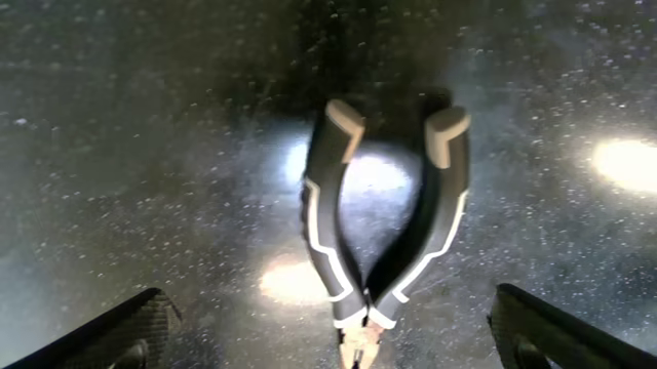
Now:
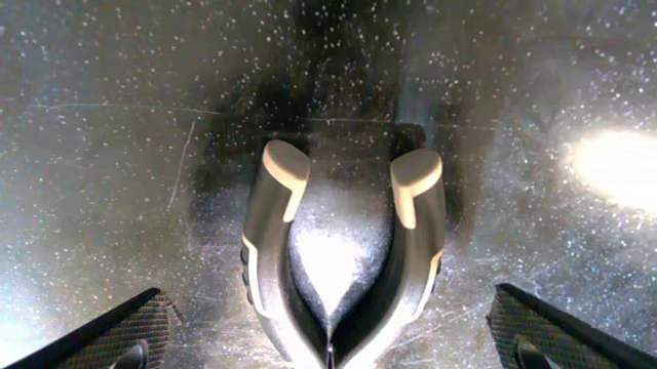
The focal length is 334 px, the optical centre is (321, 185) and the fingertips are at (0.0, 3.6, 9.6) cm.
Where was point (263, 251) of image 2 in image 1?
[324, 189]
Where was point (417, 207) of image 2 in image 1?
[451, 149]
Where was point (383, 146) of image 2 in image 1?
[418, 106]
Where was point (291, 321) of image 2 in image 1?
[339, 257]
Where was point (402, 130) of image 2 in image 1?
[434, 93]
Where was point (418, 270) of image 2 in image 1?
[449, 204]
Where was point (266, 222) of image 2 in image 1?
[329, 163]
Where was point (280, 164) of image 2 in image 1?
[343, 115]
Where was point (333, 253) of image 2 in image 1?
[372, 202]
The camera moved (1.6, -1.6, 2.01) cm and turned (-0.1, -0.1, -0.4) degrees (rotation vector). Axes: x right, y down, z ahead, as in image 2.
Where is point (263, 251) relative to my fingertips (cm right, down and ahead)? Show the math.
Match in image 1: (324, 189)
Lens distortion: small
Without the rotation = (324, 189) rotated by (0.1, 0.1, 0.4) degrees = (325, 188)
Disparity in y = 188 - 251 = -63 px
Pixels from centre = 188 - 185 = 3 px
Depth = (focal length · move down - pixels from centre · move ahead) / disparity = (334 · (-1.6) - 3 · 2.01) / (-63) = (-534.4 - 6.03) / (-63) = -540.43 / (-63) = 8.6 cm
Right of the camera = (x - centre x) · depth / focal length = (263 - 321) · 8.6 / 334 = -1.5 cm
Down from the camera = (y - centre y) · depth / focal length = (251 - 185) · 8.6 / 334 = 1.7 cm
From the fingertips = (right, down, depth) - fingertips = (-1.5, 1.7, 8.6) - (0.0, 3.6, 9.6) = (-1.5, -1.9, -1.0) cm
Between the fingers? no
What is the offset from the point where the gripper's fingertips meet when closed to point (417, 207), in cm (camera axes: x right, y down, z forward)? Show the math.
Match in image 1: (451, 149)
Lens distortion: small
Without the rotation = (451, 149) rotated by (0.1, 0.1, 0.4) degrees = (452, 149)
Disparity in y = 149 - 207 = -58 px
Pixels from centre = 149 - 185 = -36 px
Depth = (focal length · move down - pixels from centre · move ahead) / disparity = (334 · (-1.6) - (-36) · 2.01) / (-58) = (-534.4 - (-72.36)) / (-58) = -462.04 / (-58) = 8.0 cm
Right of the camera = (x - centre x) · depth / focal length = (417 - 321) · 8.0 / 334 = 2.3 cm
Down from the camera = (y - centre y) · depth / focal length = (207 - 185) · 8.0 / 334 = 0.5 cm
From the fingertips = (right, down, depth) - fingertips = (2.3, 0.5, 8.0) - (0.0, 3.6, 9.6) = (2.3, -3.1, -1.6) cm
Between the fingers? no
